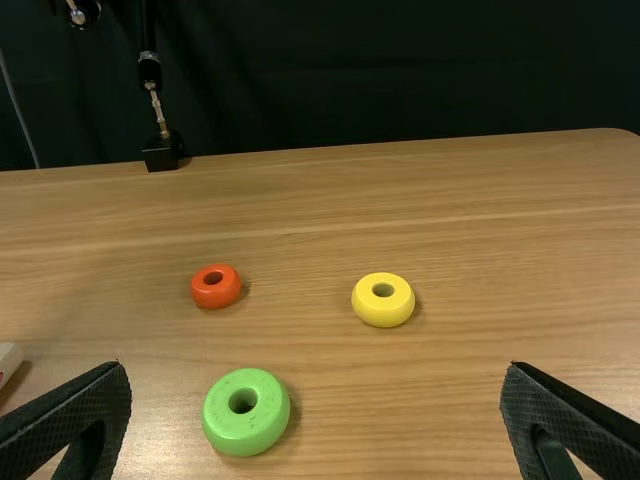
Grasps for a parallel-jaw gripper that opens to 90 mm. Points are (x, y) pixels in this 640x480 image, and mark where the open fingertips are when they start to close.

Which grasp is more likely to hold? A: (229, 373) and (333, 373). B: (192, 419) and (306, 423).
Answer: B

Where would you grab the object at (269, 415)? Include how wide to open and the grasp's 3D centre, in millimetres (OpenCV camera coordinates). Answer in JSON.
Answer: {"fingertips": [[188, 442], [304, 394]], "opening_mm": 74, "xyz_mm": [-40, 109, 240]}

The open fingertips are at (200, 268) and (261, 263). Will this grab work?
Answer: No

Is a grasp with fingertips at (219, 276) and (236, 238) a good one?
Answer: No

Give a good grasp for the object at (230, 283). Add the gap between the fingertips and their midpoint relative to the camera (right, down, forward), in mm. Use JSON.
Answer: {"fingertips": [[181, 304], [253, 282]], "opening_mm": 64, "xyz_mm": [-83, 44, 338]}

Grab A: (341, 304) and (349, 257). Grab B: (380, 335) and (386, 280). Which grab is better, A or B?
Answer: B

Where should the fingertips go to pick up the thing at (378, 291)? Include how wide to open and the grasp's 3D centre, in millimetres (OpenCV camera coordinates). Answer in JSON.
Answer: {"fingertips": [[339, 303], [428, 309]], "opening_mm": 70, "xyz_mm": [55, 52, 309]}

